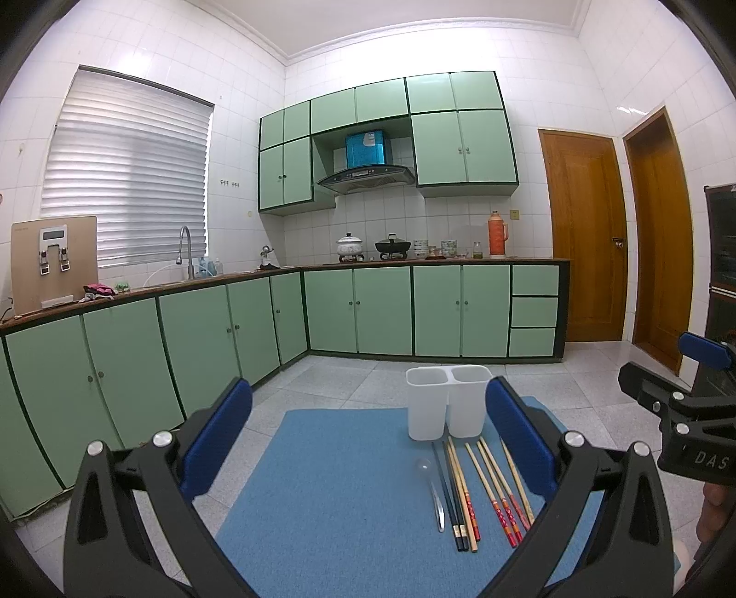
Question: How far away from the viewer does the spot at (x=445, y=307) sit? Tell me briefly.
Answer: The distance from the camera to the spot at (x=445, y=307) is 79.5 inches.

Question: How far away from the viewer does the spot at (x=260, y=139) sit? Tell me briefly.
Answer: The distance from the camera to the spot at (x=260, y=139) is 94.4 inches.

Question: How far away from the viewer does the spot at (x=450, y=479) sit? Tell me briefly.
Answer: The distance from the camera to the spot at (x=450, y=479) is 14.2 inches.

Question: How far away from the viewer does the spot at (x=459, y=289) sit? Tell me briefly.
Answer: The distance from the camera to the spot at (x=459, y=289) is 77.2 inches.

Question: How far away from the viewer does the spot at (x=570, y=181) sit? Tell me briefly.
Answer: The distance from the camera to the spot at (x=570, y=181) is 76.5 inches.

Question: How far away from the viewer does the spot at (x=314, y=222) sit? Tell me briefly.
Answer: The distance from the camera to the spot at (x=314, y=222) is 112.3 inches.

